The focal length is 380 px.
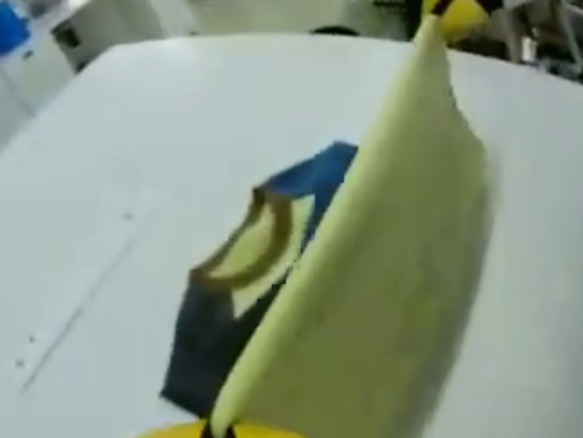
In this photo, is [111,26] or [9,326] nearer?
[9,326]

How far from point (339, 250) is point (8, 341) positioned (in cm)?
44.5

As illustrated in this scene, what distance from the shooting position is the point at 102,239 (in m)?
0.439

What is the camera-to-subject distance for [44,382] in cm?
32.1

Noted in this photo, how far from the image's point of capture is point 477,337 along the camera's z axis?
0.280 m

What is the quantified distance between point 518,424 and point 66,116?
91.2 cm

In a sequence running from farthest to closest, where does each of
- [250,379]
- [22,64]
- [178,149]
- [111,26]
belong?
1. [111,26]
2. [22,64]
3. [178,149]
4. [250,379]

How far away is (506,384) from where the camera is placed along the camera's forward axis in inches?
9.85

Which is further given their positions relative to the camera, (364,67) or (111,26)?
(111,26)

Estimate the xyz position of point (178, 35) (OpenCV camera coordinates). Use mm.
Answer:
(-818, -1477, 2708)

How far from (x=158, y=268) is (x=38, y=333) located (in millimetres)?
171

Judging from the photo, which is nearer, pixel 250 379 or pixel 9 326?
pixel 250 379

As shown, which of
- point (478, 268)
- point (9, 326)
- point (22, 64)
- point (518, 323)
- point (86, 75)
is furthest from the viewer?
point (22, 64)

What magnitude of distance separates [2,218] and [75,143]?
0.193 metres

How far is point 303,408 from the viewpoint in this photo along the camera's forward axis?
0.441ft

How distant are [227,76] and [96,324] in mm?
463

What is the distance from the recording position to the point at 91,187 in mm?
517

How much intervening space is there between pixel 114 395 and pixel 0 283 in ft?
0.972

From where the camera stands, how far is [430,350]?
0.877 feet

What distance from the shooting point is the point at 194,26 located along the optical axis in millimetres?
2884

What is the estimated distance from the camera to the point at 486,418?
237 mm

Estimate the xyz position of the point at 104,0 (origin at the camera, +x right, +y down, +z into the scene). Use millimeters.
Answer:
(-1360, -1788, 2433)

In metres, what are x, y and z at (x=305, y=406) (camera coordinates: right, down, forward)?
(0.007, 0.071, 0.135)
